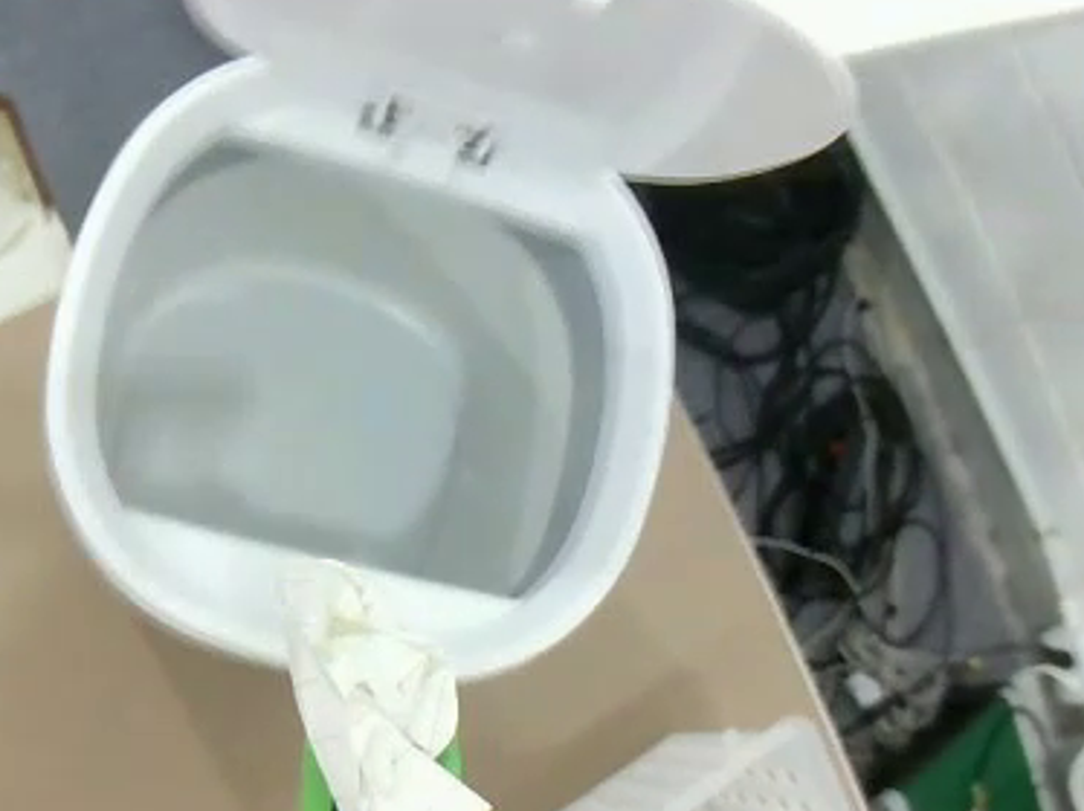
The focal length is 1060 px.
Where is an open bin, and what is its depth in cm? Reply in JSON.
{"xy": [352, 395], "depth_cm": 35.4}
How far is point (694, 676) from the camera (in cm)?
37.5
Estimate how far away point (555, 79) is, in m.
0.177
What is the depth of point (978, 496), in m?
1.473
